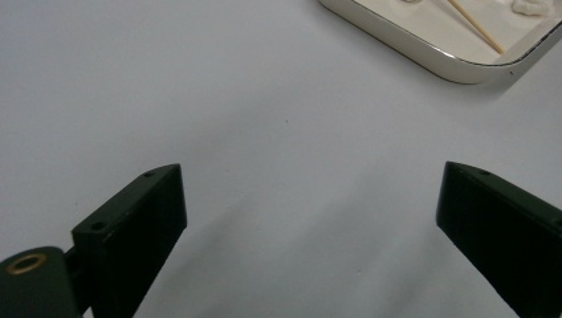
[request] Figure out the depth difference between the point at (381, 199) and the closer point at (518, 305)
Use cm. Roughly is fine. Just the number.
[reply] 6
[request] The point at (487, 39) is how far from the camera (cm)? Roughly is fine. Just the number.
[reply] 19
[request] Taking 6.3 centimetres as the threshold, is the point at (191, 282) beyond it from the camera?
[reply] yes
[request] Distance to the point at (61, 76) exceeds distance to the point at (314, 274) by how much (cm)? Roughly is fine. Just the number.
[reply] 5
[request] Tell me the distance between the point at (165, 77) and the point at (61, 76). Use cm. Roughly is fine. Just the number.
[reply] 6
[request] How far away from the viewer does the point at (165, 77) sit (cm)? Roughly is fine. Just the number.
[reply] 16
[request] Find the real distance, not the image one, between the point at (487, 39) and the point at (381, 199). Use cm. Roughly is fine. Just the number.
[reply] 15
